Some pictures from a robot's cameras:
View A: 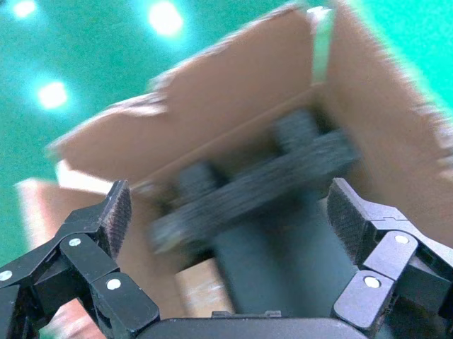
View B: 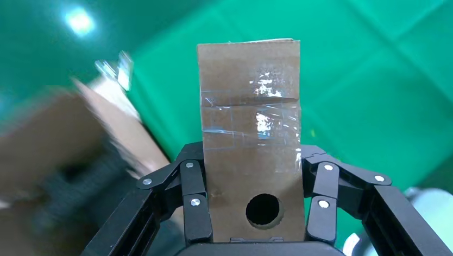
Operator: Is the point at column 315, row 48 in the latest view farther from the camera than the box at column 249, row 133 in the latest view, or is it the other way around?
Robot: the point at column 315, row 48 in the latest view
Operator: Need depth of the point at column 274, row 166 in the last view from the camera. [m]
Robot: 0.109 m
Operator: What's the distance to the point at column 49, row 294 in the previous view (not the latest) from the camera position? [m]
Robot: 0.095 m
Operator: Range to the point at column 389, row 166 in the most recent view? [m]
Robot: 0.423 m
